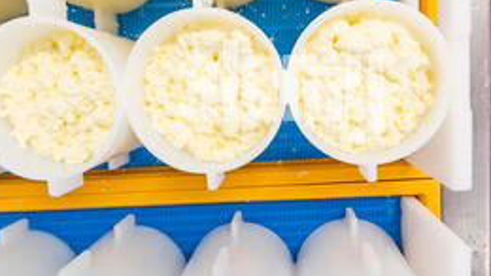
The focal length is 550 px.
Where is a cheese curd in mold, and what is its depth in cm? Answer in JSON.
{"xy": [212, 91], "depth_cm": 42.6}
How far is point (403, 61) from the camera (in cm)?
42.4
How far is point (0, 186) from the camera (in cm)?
54.1
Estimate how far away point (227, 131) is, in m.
0.429
